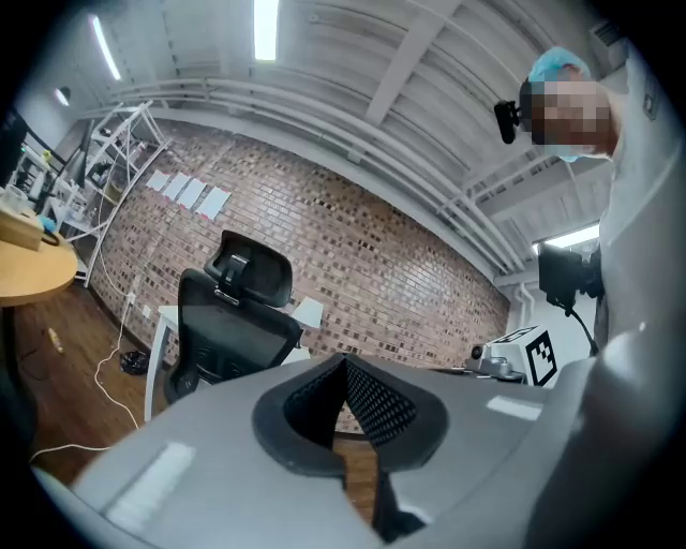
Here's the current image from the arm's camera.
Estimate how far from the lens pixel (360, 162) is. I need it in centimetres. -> About 161.7 centimetres from the camera.
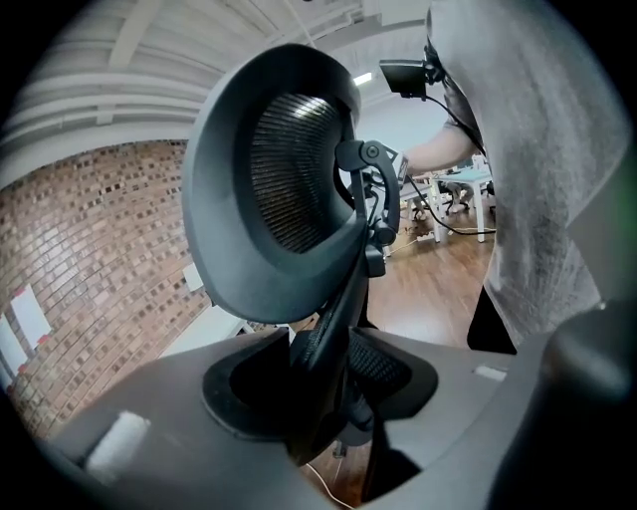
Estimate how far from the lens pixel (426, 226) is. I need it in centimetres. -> About 208.0 centimetres from the camera.
